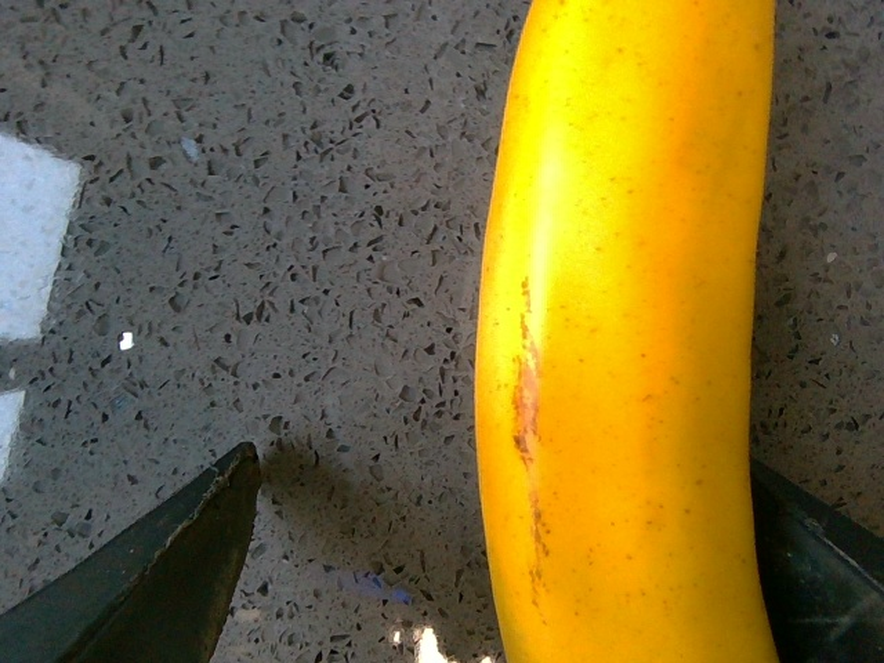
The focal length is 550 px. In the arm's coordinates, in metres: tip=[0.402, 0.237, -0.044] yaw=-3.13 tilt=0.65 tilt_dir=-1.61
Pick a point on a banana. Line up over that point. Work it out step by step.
Banana: pixel (618, 258)
Where the gripper would land: (484, 460)
Gap right in the picture: about 0.012 m
Gap up in the picture: about 0.029 m
Picture right, in the arm's axes = (cos(yaw), sin(yaw)) = (cos(-3.13), sin(-3.13)) = (-1.000, -0.012)
Picture up, in the arm's axes = (-sin(yaw), cos(yaw)) = (0.012, -1.000)
Move = gap right * picture right + gap up * picture up = 0.012 * (-1.000, -0.012) + 0.029 * (0.012, -1.000) = (-0.012, -0.029) m
Target = tip + move = (0.402, 0.237) + (-0.012, -0.029) = (0.390, 0.208) m
Distance to move = sqrt((-0.012)^2 + (-0.029)^2) = 0.031 m
Lined up already (within 0.02 m)? 0.031 >= 0.02, so no
